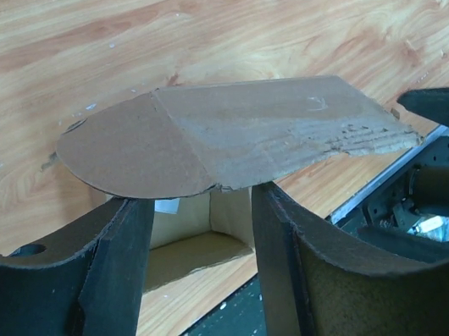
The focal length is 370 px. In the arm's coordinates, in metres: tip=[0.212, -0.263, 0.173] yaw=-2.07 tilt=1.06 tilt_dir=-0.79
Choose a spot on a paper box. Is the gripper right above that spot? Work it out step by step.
Paper box: pixel (190, 143)
Going straight down, the gripper lands at: (202, 179)
Gap right in the image ≈ -0.012 m
Gap up in the image ≈ 0.013 m
Image right, in the arm's axes = (cos(yaw), sin(yaw)) = (cos(-2.07), sin(-2.07)) = (-0.479, -0.878)
Image up, in the arm's axes = (-sin(yaw), cos(yaw)) = (0.878, -0.479)
Move = gap right × image right + gap up × image up = -0.012 × (-0.479, -0.878) + 0.013 × (0.878, -0.479) = (0.017, 0.004) m
New position = tip + move = (0.212, -0.263) + (0.017, 0.004) = (0.229, -0.259) m
Distance to move = √(0.017² + 0.004²) = 0.017 m
Lined up (within 0.02 m)? 0.017 < 0.02, so yes
